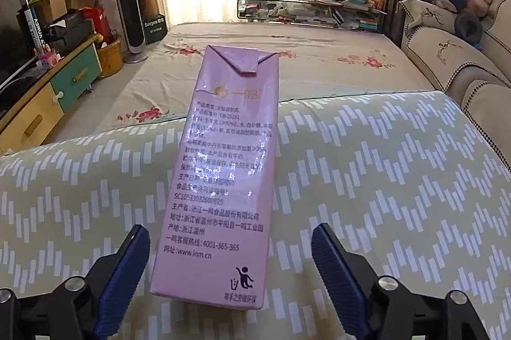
### Can you see the pink milk carton?
yep

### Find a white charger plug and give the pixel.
I can't see the white charger plug here.

